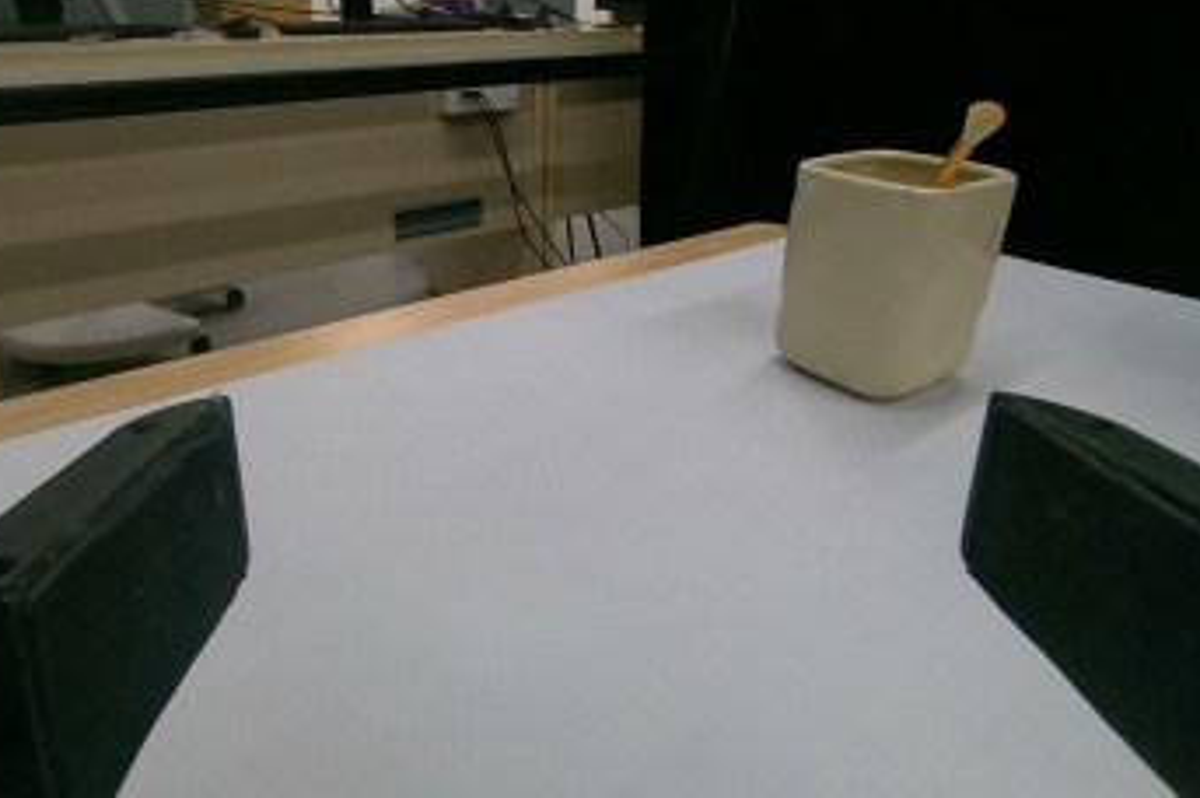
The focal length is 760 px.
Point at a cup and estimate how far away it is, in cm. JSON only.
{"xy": [897, 271], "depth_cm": 34.2}
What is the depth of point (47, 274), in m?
1.22
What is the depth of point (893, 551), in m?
0.28
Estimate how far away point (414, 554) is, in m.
0.28
